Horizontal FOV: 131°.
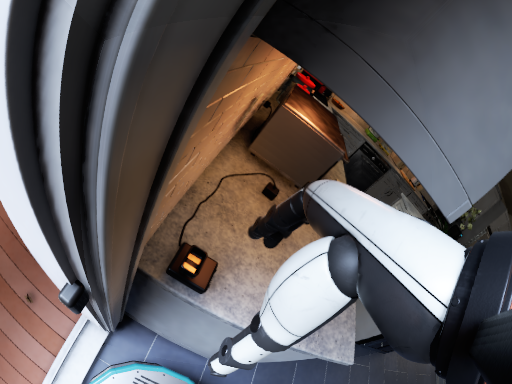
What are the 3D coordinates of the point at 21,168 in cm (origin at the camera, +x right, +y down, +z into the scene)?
(-10.5, -1.0, 6.0)

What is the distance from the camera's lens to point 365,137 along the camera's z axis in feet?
9.263

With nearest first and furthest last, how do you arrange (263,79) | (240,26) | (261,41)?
(240,26)
(261,41)
(263,79)

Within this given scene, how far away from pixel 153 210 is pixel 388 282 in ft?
0.685

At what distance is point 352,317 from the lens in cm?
60.0

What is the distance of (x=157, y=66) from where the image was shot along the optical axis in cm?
7.3

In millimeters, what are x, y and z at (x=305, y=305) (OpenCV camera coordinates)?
(24, 54, 95)

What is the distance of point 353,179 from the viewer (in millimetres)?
3240

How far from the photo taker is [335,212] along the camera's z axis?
0.383 ft

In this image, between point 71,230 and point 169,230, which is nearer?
point 71,230

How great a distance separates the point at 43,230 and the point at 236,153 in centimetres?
71.4

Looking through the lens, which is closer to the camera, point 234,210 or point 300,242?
point 234,210

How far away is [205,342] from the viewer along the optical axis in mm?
741

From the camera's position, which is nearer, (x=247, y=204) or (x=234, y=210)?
(x=234, y=210)

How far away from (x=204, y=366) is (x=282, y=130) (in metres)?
1.296

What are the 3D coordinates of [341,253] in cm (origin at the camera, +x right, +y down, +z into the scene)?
(3.9, 2.8, 9.4)

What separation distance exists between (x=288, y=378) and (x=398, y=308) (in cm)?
168.4

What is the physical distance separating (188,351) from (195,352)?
0.041 meters

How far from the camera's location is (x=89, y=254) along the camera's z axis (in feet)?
0.487

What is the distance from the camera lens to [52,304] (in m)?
0.714

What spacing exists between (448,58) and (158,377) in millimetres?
1204

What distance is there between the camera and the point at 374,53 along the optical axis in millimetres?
139

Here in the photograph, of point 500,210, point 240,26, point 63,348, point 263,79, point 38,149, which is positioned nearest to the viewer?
point 38,149
